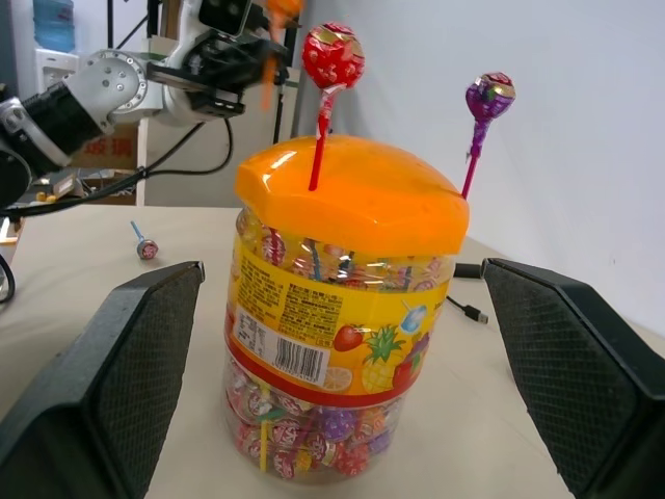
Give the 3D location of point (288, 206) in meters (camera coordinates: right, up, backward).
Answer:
(-0.019, 0.021, -0.203)

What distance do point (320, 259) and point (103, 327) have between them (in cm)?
14.6

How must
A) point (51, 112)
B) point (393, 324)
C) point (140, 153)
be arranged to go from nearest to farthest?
point (393, 324), point (51, 112), point (140, 153)

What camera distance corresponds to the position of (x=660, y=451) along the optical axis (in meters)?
0.055

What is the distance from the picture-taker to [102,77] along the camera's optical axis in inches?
12.82

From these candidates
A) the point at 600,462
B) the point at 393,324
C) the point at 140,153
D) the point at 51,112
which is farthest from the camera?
the point at 140,153

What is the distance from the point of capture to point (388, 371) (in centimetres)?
23.0

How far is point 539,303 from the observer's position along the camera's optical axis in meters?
0.078

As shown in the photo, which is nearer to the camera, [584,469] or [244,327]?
[584,469]

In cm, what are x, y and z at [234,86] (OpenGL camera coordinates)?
(-7.5, 13.2, -33.2)

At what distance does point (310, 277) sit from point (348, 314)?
1.07 inches

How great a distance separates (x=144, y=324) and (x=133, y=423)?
1.6cm

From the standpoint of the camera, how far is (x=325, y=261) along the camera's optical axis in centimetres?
20.7

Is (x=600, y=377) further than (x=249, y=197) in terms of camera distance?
No

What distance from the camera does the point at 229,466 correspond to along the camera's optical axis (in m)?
0.265

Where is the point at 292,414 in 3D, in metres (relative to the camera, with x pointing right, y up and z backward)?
(-0.020, -0.098, -0.241)

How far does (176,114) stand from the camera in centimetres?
35.6

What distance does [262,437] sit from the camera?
25.7 cm

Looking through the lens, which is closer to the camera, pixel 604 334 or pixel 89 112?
pixel 604 334

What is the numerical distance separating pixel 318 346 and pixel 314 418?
53 mm

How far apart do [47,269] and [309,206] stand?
38.2cm

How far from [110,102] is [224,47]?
10.4 cm

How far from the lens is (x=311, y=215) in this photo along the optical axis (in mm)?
201
